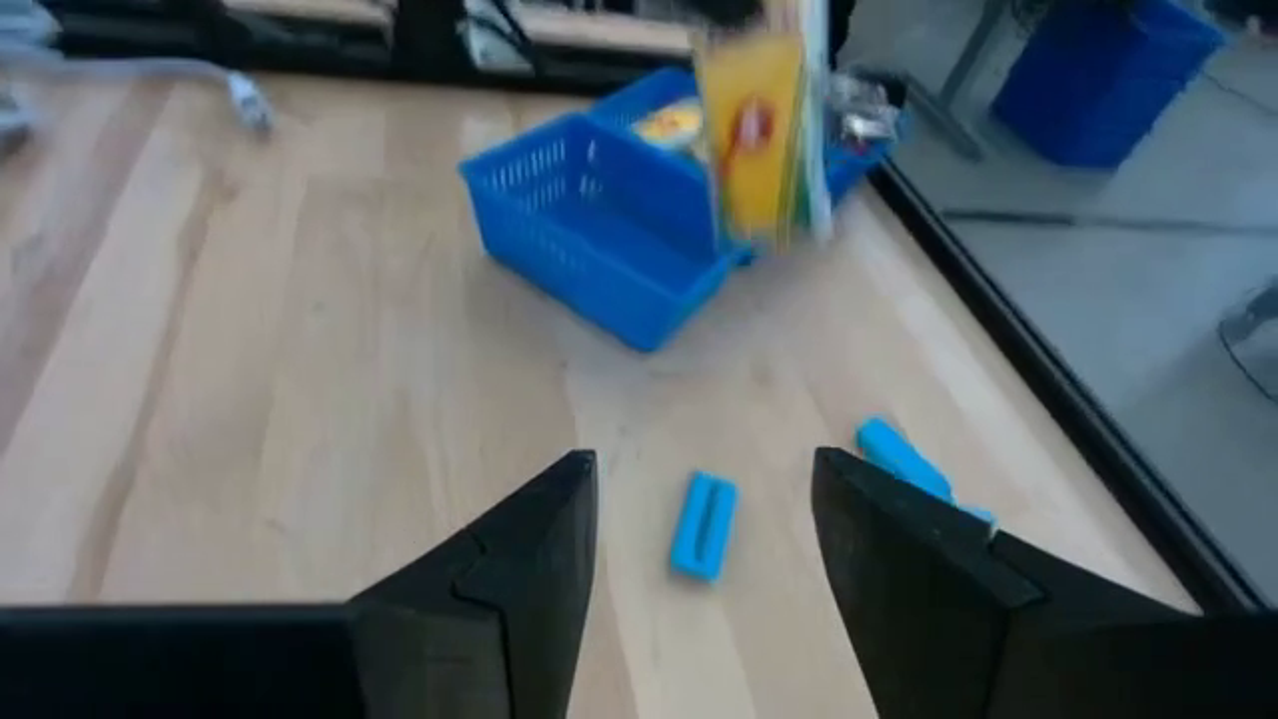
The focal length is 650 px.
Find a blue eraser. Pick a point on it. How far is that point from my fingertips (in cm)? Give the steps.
Where the fingertips would meet: at (705, 471), depth ≈ 10.9 cm
Blue eraser: at (703, 530), depth ≈ 29.2 cm
Ahead = object depth - fingertip depth = 29.2 - 10.9 = 18.3 cm
Right of the fingertips ≈ 1.7 cm
Down from the fingertips ≈ 5.8 cm
Total distance = √(ahead² + right² + down²) = √(18.3² + 1.7² + 5.8²) = 19.3 cm
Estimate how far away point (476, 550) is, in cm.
6.8
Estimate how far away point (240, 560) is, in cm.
25.0
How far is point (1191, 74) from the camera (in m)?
2.606
